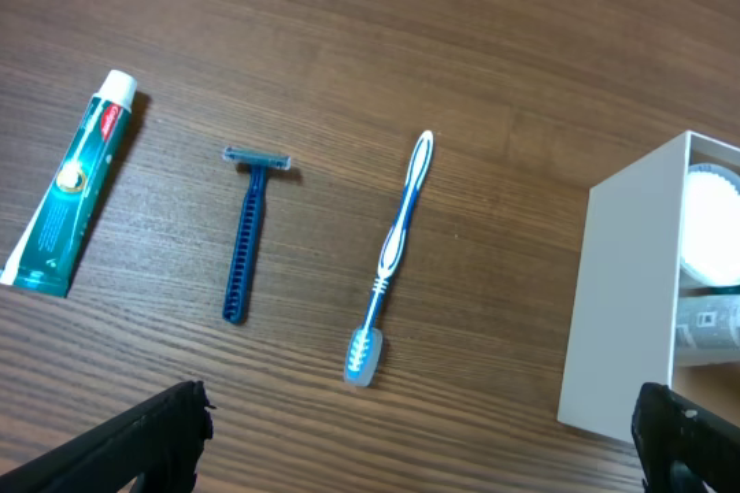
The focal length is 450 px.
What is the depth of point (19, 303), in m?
0.259
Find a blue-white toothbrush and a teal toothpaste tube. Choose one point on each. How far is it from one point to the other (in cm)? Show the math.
Blue-white toothbrush: at (365, 344), depth ≈ 27.5 cm
Teal toothpaste tube: at (40, 266), depth ≈ 25.8 cm
Gap across the image ≈ 19.5 cm
Depth gap = 27.5 − 25.8 = 1.7 cm
Distance = √(gap across the image² + depth gap²) = √(19.5² + 1.7²) = 19.6 cm
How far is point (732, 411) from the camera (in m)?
0.342
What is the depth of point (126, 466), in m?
0.071
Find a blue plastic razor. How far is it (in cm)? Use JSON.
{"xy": [262, 162], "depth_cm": 29.2}
